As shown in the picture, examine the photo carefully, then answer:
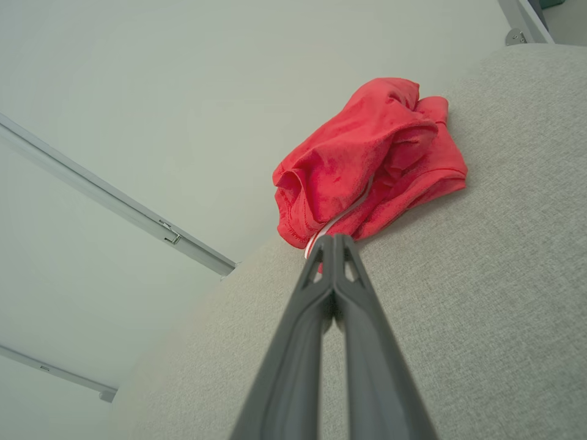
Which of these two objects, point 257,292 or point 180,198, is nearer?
point 257,292

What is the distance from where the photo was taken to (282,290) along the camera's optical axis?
34.4 cm

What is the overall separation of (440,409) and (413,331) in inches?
1.81

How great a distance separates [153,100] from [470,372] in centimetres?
69.6

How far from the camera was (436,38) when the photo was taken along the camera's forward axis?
54.2 cm

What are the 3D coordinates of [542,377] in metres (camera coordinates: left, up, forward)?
(-0.115, -0.073, 0.126)

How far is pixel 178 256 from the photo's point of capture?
34.37 inches

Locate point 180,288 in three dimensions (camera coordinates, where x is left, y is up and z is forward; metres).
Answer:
(0.333, -0.205, 0.941)

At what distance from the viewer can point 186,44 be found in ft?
1.883

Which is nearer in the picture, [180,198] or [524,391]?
[524,391]

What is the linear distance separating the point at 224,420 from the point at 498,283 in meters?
0.286

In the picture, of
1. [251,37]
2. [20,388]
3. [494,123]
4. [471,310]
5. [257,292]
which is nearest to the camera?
[471,310]

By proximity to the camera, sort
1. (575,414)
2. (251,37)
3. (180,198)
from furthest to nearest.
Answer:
1. (180,198)
2. (251,37)
3. (575,414)

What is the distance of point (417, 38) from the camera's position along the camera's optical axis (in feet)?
1.786

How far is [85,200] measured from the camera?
77.3cm

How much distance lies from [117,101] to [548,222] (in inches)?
29.13

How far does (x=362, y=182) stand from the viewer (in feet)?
0.810

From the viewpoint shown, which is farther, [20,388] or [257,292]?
[20,388]

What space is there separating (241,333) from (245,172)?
43.7cm

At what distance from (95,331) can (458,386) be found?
1.177 metres

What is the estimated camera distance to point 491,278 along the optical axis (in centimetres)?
16.5

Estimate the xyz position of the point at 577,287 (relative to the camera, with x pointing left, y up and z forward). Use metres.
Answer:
(-0.137, -0.033, 0.130)

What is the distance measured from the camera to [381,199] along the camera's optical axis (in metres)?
0.267
